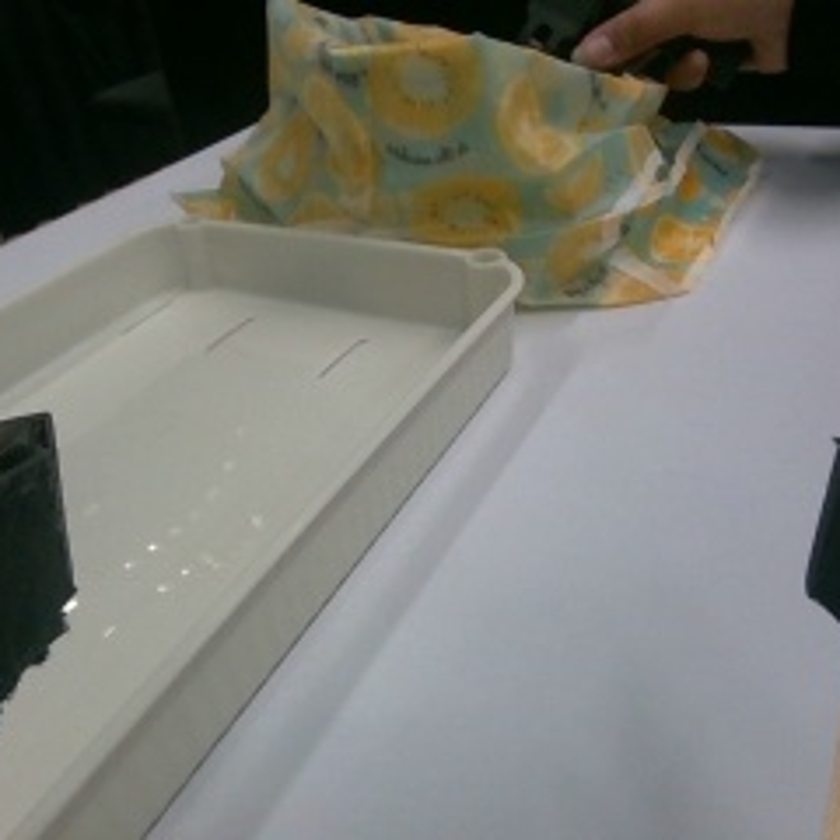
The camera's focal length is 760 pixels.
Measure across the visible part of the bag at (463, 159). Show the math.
Physical span ≈ 23.4 cm
Endpoints: (270, 107), (726, 230)
Span in pixels = √((726 - 270)² + (230 - 107)²) = 472 px
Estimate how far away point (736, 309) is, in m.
0.327
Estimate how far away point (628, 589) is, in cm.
21.4
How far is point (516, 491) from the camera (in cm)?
25.2
